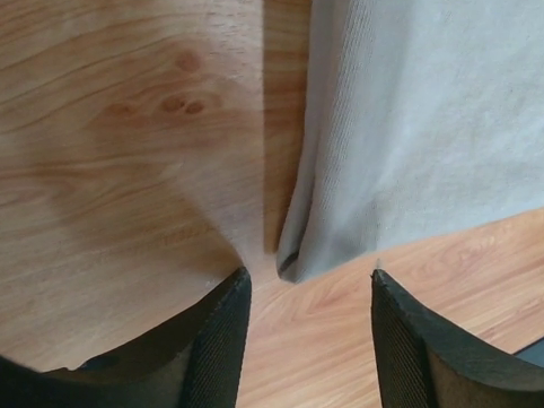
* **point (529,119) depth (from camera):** 0.147m
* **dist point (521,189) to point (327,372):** 0.127m
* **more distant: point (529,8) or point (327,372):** point (327,372)
